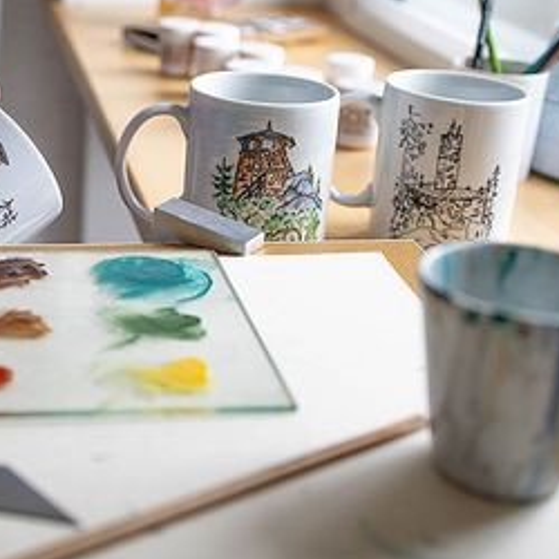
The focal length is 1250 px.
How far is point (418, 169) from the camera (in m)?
0.77
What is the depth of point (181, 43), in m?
1.33
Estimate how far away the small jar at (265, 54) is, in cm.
125.7
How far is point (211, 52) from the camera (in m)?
1.28
